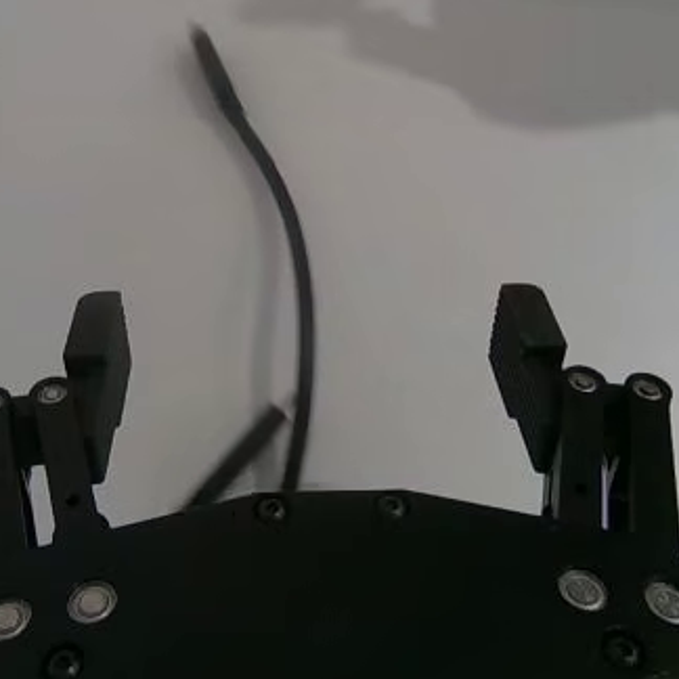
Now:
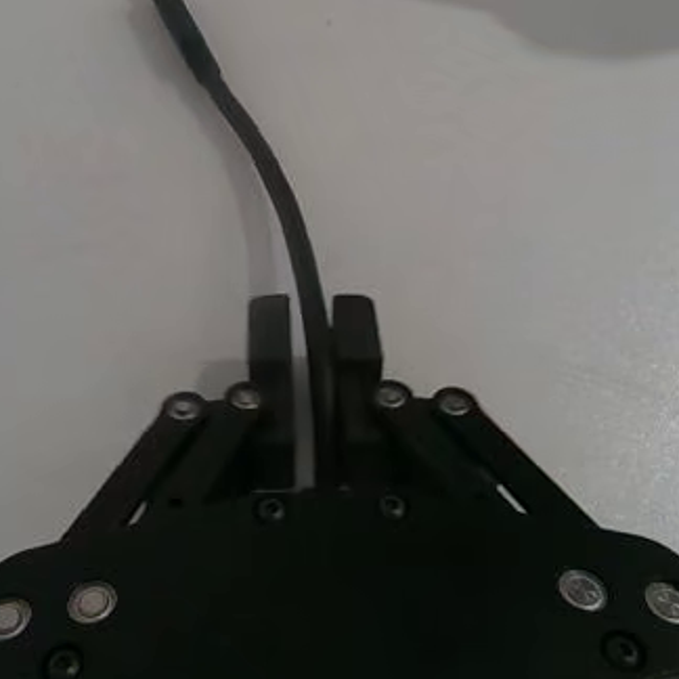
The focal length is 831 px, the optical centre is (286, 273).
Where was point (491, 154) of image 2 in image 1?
[450, 195]
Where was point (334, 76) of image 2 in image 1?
[332, 128]
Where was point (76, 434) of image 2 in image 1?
hidden
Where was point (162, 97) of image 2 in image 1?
[195, 134]
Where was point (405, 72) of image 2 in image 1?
[389, 129]
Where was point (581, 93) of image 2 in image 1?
[525, 154]
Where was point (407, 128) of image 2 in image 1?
[387, 172]
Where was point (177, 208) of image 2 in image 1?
[201, 220]
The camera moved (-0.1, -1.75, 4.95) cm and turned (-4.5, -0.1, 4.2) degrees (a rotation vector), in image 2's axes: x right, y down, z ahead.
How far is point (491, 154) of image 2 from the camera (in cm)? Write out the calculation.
Match in image 1: (450, 195)
Lens distortion: small
With the camera's turn undone = (450, 195) rotated by (4.5, 0.1, -4.2) degrees = (445, 116)
Disparity in x = 445 - 491 = -46 px
Pixels from centre = 445 - 286 = 159 px
Depth = (focal length · move right - pixels from centre · move ahead) / disparity = (831 · (-0.1) - 159 · 4.95) / (-46) = (-83.1 - 787.05) / (-46) = -870.15 / (-46) = 18.9 cm
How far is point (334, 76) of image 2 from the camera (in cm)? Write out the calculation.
Match in image 1: (332, 128)
Lens distortion: small
With the camera's turn undone = (332, 128) rotated by (4.5, 0.1, -4.2) degrees = (321, 57)
Disparity in y = 57 - 76 = -19 px
Pixels from centre = 57 - 273 = -216 px
Depth = (focal length · move down - pixels from centre · move ahead) / disparity = (831 · (-1.75) - (-216) · 4.95) / (-19) = (-1454.25 - (-1069.2)) / (-19) = -385.05 / (-19) = 20.3 cm
